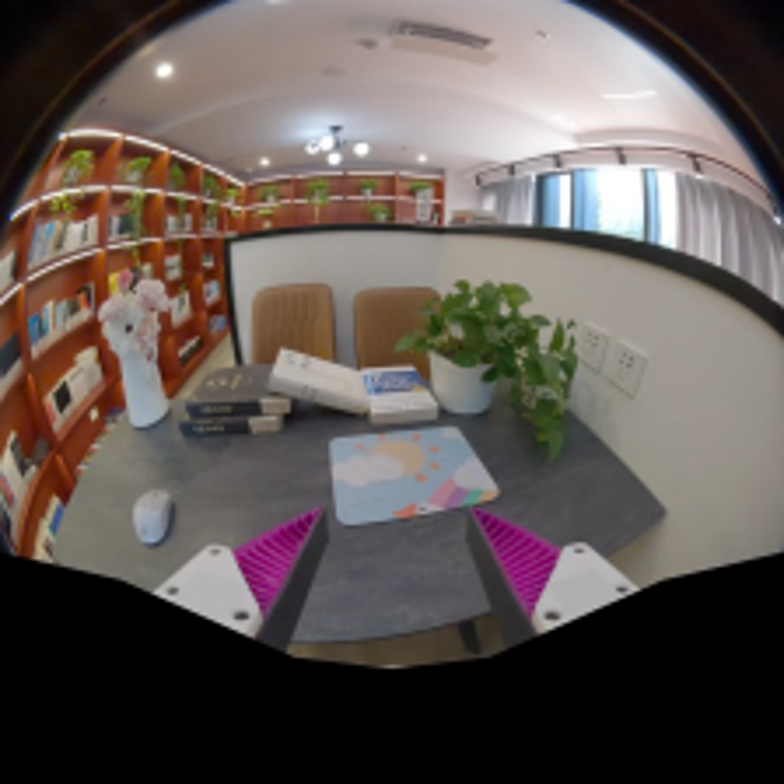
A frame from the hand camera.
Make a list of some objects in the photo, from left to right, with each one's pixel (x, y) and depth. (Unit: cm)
white flower vase: [145, 397], 54.6 cm
white computer mouse: [152, 516], 31.7 cm
book: [190, 425], 54.0 cm
book: [239, 390], 59.4 cm
book: [295, 376], 59.2 cm
brown chair: [302, 316], 140.6 cm
green potted plant: [316, 190], 375.1 cm
ceiling light fixture: [330, 145], 195.8 cm
green potted plant: [369, 187], 387.4 cm
green potted plant: [379, 211], 406.2 cm
brown chair: [383, 320], 121.9 cm
white flower vase: [460, 390], 61.9 cm
green potted plant: [474, 337], 50.3 cm
gray curtain: [512, 201], 323.4 cm
white wall socket: [593, 341], 56.9 cm
white wall socket: [624, 369], 48.1 cm

